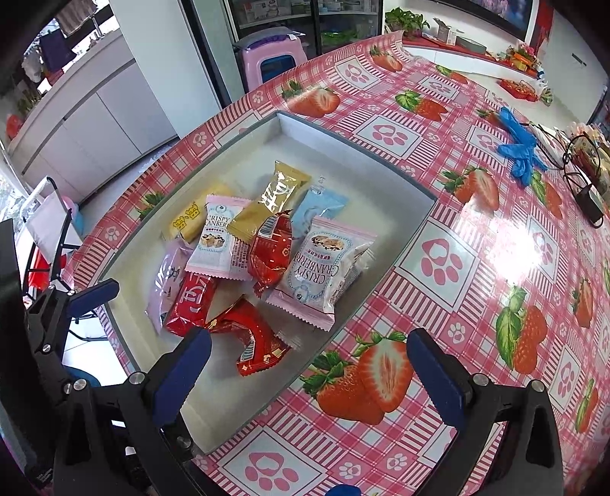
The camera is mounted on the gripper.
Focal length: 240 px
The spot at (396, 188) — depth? 0.203 m
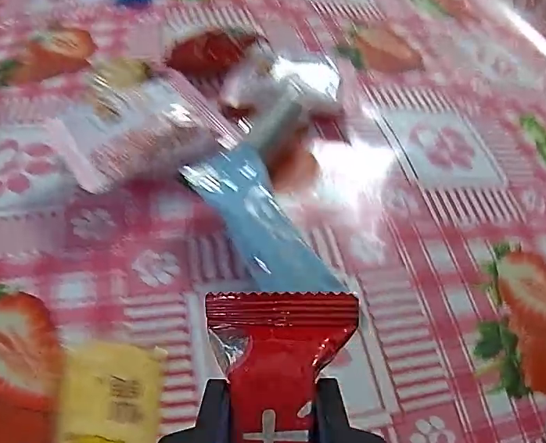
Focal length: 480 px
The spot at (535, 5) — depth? 0.457 m
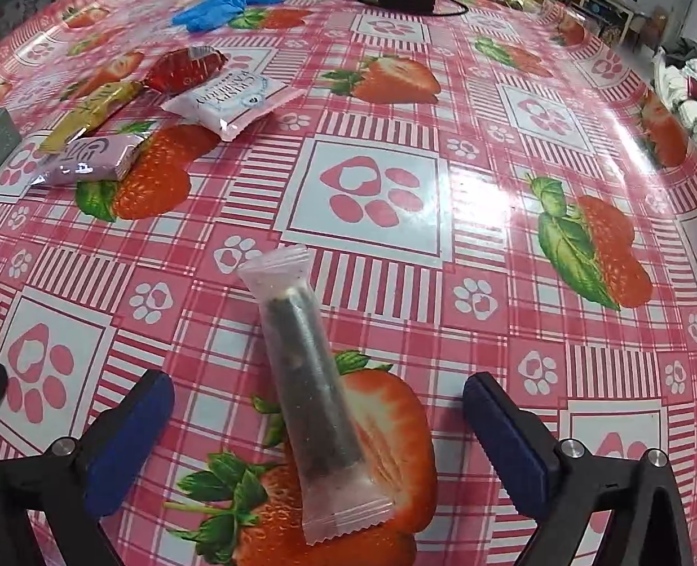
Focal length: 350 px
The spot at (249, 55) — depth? 0.224 m
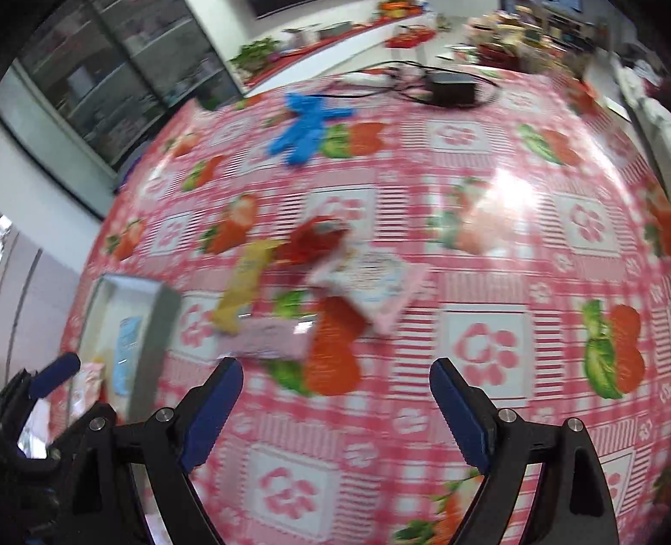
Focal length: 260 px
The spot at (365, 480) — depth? 0.134 m
